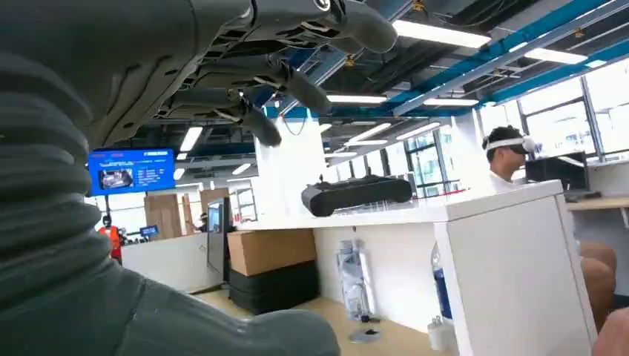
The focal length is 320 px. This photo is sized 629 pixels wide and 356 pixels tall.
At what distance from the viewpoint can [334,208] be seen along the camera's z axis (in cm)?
54.6

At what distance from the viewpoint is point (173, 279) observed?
130.5 centimetres

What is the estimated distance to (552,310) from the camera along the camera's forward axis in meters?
0.349

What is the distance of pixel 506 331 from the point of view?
0.313 meters

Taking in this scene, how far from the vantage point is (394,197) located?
1.938ft

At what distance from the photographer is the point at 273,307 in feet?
2.960
